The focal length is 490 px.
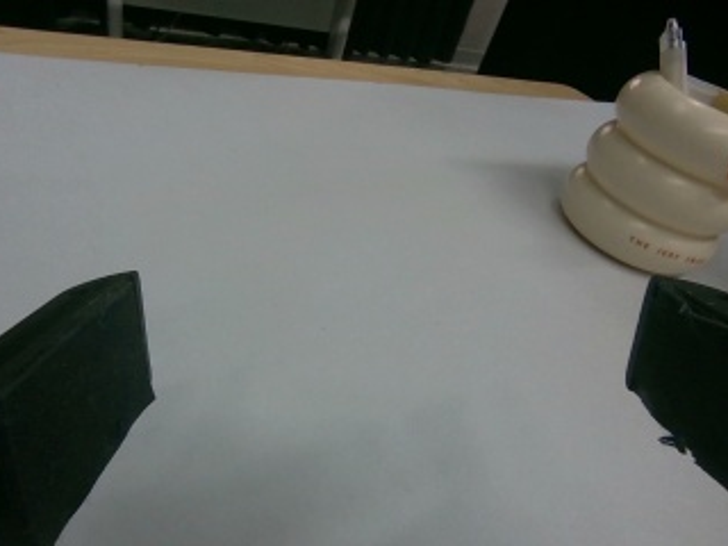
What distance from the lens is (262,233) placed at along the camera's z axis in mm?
235

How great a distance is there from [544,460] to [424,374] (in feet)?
0.178

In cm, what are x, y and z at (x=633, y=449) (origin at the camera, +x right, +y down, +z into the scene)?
(11.0, 7.3, 20.7)

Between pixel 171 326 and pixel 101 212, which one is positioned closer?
pixel 171 326

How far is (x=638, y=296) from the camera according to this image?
0.299 m

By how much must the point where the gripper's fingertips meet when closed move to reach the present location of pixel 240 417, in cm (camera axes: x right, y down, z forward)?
(-4.6, 4.1, 4.9)

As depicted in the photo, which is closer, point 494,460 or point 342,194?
point 494,460

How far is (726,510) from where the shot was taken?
7.82 inches

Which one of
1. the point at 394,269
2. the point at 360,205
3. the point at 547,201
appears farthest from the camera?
the point at 547,201

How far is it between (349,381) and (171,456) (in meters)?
0.068

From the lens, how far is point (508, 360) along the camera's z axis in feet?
0.730

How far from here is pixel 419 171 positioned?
335mm

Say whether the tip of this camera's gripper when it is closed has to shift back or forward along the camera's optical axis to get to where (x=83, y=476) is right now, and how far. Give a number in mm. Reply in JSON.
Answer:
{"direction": "back", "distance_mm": 47}

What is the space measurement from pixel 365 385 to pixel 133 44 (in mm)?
373

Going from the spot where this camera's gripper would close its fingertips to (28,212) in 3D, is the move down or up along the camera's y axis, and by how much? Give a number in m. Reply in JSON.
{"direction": "up", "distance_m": 0.032}

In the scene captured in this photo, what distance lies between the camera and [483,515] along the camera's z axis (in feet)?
0.539

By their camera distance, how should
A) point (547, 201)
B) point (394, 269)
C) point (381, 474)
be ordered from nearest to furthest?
point (381, 474)
point (394, 269)
point (547, 201)

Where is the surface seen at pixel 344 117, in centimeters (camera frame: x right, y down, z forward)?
(-1.5, -11.5, 36.4)

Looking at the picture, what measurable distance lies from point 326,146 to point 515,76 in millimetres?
1260

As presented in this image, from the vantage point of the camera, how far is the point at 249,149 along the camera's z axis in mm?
290

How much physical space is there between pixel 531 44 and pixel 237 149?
1280 mm

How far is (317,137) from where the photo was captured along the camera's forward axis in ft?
1.070

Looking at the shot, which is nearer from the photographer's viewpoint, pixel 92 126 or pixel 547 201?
pixel 92 126

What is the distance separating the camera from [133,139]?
260mm

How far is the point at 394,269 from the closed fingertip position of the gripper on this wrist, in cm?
13.3

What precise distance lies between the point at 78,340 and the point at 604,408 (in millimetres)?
217

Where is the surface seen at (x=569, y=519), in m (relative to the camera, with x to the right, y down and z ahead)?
(0.071, 0.086, 0.173)
